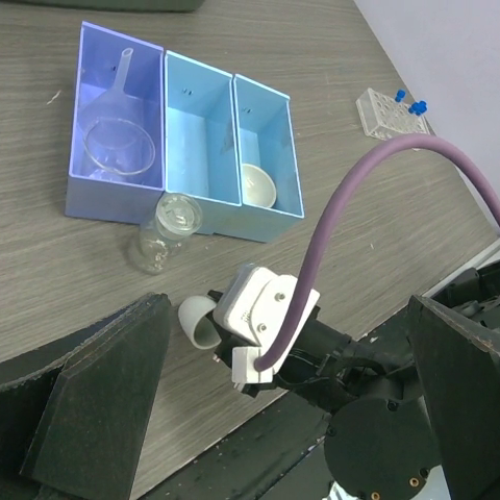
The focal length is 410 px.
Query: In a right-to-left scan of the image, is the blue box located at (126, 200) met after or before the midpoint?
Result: After
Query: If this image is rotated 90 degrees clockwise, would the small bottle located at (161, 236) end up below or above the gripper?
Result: Above
